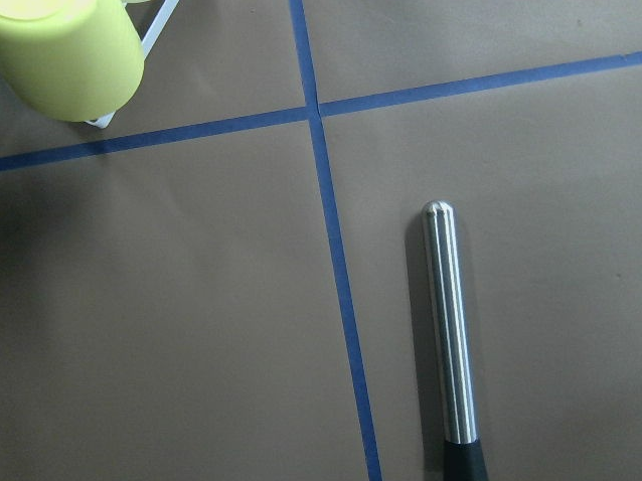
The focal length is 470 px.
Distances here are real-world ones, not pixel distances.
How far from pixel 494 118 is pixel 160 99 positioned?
24.5cm

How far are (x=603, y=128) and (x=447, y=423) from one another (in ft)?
0.809

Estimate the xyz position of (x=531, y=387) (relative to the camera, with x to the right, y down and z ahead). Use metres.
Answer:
(0.159, 0.112, 0.353)

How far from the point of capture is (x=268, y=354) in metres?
0.348

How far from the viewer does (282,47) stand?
341mm

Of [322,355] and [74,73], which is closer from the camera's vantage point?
[74,73]

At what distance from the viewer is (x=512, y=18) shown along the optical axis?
1.127ft

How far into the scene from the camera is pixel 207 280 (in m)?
0.346

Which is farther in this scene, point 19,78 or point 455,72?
point 455,72

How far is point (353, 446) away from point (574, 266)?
0.702 feet

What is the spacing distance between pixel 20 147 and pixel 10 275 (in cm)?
9.4

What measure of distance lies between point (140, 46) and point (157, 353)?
0.211m

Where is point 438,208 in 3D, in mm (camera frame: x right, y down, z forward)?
(83, -22, 331)

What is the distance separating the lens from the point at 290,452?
13.82 inches

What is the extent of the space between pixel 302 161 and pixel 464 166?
0.120 m

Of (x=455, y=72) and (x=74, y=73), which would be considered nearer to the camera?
(x=74, y=73)

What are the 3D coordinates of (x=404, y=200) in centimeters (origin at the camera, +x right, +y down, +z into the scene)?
(6.1, -2.9, 34.7)

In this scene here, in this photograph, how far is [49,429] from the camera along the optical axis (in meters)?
0.347

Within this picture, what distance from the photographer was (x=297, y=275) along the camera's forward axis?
347mm

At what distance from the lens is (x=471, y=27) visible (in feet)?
1.127

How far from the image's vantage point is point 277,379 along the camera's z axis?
349mm
